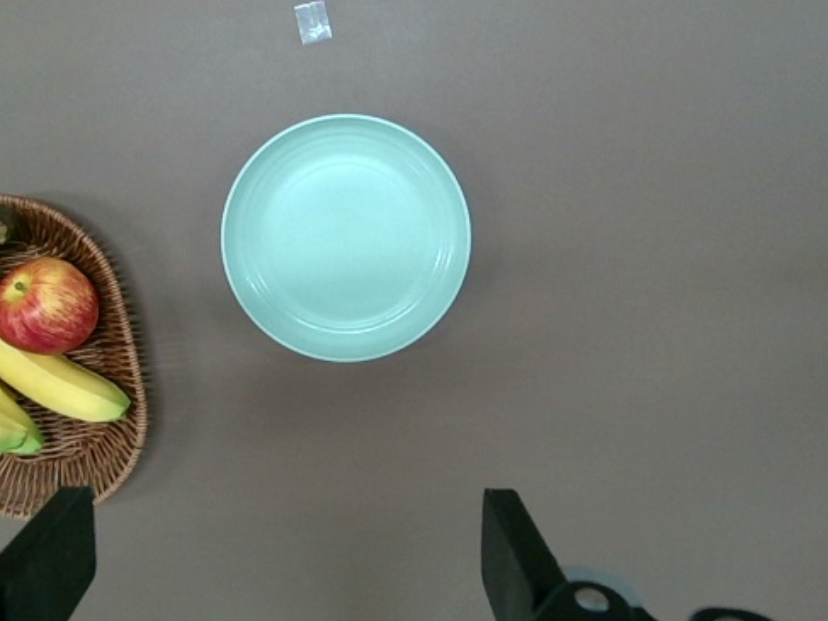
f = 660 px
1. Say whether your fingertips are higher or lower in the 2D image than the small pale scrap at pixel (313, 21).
lower
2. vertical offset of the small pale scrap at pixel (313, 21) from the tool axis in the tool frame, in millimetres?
up by 212 millimetres
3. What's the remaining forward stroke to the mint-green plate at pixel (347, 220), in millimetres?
377 millimetres
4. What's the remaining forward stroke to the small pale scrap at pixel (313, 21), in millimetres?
368 millimetres
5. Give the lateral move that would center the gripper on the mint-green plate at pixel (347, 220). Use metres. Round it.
right by 0.02 metres
